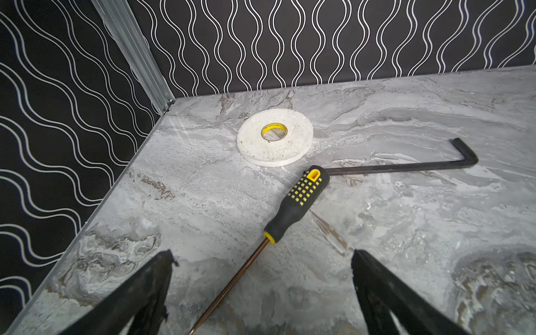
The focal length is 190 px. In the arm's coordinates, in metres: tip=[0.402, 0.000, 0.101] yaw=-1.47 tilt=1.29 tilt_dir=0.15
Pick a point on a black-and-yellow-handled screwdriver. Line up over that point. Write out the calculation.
Black-and-yellow-handled screwdriver: pixel (296, 206)
Where the gripper would land: (277, 308)
Error right in the image ~ 0.025 m
Error up in the image ~ 0.073 m
Image right, in the arm's axes = (cos(yaw), sin(yaw)) = (cos(-1.47), sin(-1.47)) = (0.101, -0.995)
Image up, in the arm's axes = (-sin(yaw), cos(yaw)) = (0.995, 0.101)
Move = error right * image right + error up * image up = 0.025 * (0.101, -0.995) + 0.073 * (0.995, 0.101) = (0.075, -0.018) m
Goal = tip + move = (0.402, 0.000) + (0.075, -0.018) = (0.477, -0.018) m
Distance to move = sqrt(0.075**2 + (-0.018)**2) = 0.077 m
Lined up already (within 0.02 m)? 0.077 >= 0.02, so no
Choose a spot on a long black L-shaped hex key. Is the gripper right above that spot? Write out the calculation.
Long black L-shaped hex key: pixel (406, 165)
Where the gripper would land: (277, 308)
Error right in the image ~ 0.163 m
Error up in the image ~ 0.123 m
Image right, in the arm's axes = (cos(yaw), sin(yaw)) = (cos(-1.47), sin(-1.47)) = (0.101, -0.995)
Image up, in the arm's axes = (-sin(yaw), cos(yaw)) = (0.995, 0.101)
Move = error right * image right + error up * image up = 0.163 * (0.101, -0.995) + 0.123 * (0.995, 0.101) = (0.139, -0.150) m
Goal = tip + move = (0.402, 0.000) + (0.139, -0.150) = (0.541, -0.150) m
Distance to move = sqrt(0.139**2 + (-0.150)**2) = 0.205 m
Lined up (within 0.02 m)? 0.205 >= 0.02, so no
